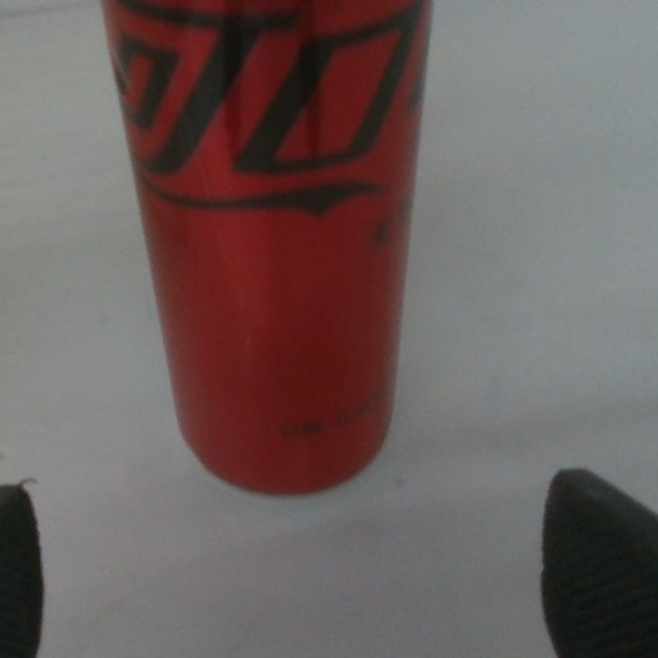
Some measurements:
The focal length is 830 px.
Report the distance the red soda can @ (269, 84) lies ahead of the fingertips along the gripper's heading. -> about 32mm
Please give the horizontal and the vertical move that line up the jaws with the red soda can @ (269, 84). -> left by 3mm, up by 59mm
